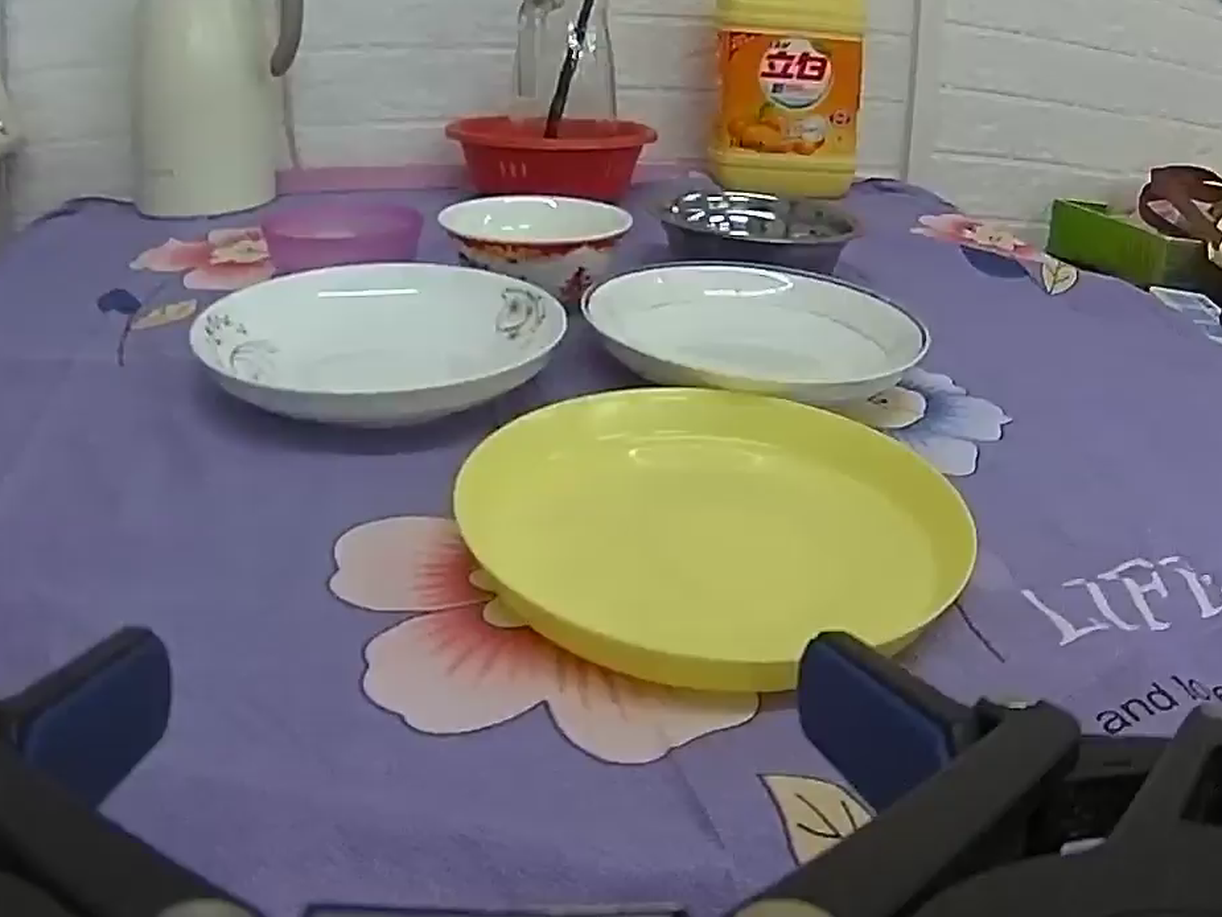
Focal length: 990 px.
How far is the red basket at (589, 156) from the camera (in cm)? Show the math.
Real span: about 14.6 cm
Edge pixels: (466, 156), (637, 160)
Span in the image = sqrt((637 - 466)^2 + (160 - 156)^2) = 171 px
Distance from the camera = focal length * real span / span in the image = 990 * 14.6 / 171 = 84.5 cm
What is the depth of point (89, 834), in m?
0.068
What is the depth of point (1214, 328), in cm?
74.3
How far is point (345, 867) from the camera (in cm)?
21.0
